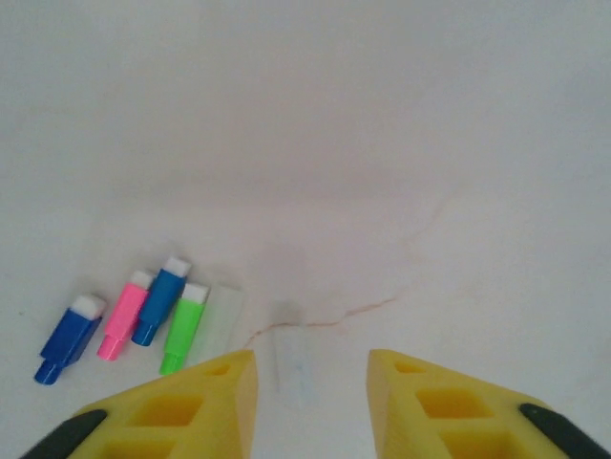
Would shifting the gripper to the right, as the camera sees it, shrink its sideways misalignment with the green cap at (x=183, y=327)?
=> no
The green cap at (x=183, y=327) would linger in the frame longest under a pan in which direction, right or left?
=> left
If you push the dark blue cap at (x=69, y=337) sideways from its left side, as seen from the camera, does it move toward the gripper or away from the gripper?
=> toward the gripper
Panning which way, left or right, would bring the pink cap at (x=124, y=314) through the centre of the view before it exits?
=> left
